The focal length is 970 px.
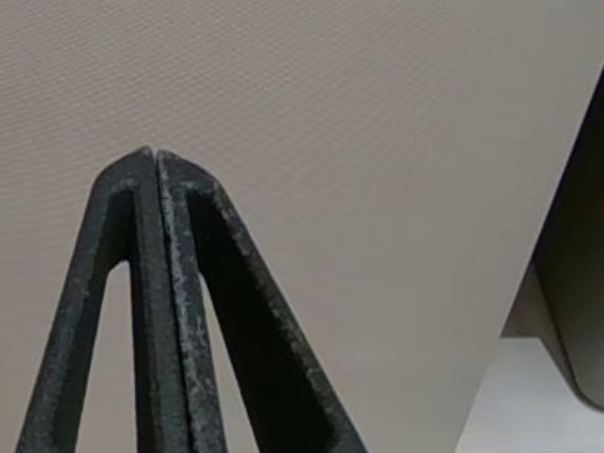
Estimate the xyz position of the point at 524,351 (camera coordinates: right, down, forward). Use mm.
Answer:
(176, 102, 855)

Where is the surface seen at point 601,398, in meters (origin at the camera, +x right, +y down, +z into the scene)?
(0.223, 0.133, 0.816)

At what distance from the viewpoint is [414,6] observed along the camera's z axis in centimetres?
44.9

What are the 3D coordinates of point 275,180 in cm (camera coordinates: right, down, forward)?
(-1.6, -2.5, 52.4)

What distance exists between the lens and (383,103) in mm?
490

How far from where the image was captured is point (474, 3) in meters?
0.451

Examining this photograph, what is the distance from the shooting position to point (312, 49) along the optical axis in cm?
46.2

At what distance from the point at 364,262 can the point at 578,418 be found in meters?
0.324

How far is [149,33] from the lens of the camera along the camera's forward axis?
444mm

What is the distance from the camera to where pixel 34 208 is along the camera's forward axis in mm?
526

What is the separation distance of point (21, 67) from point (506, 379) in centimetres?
51.7

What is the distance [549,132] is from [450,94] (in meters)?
0.059

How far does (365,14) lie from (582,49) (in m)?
0.101

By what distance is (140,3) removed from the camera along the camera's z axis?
431 mm

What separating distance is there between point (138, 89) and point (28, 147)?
0.071 m

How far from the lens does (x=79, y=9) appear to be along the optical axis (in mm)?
429

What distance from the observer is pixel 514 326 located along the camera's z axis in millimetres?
877
